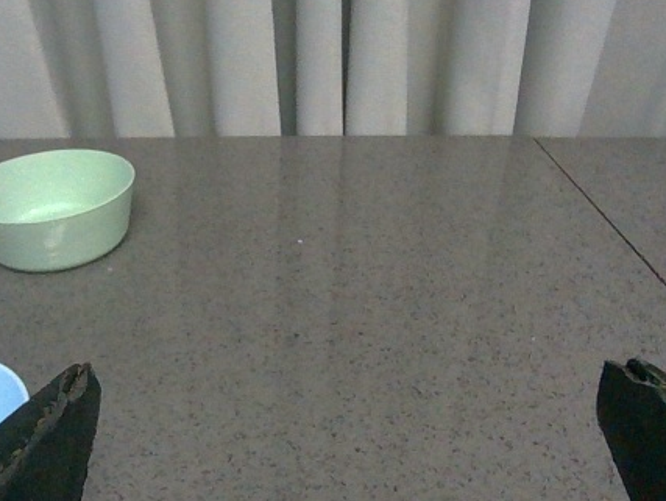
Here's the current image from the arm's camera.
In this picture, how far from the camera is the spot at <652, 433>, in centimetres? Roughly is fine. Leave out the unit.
9
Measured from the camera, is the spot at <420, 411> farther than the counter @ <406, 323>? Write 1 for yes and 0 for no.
0
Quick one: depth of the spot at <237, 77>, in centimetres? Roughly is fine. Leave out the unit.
57
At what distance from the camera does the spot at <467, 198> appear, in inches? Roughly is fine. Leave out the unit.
20
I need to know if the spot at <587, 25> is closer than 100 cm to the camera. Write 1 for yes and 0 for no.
1
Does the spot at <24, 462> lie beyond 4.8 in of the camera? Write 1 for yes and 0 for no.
0
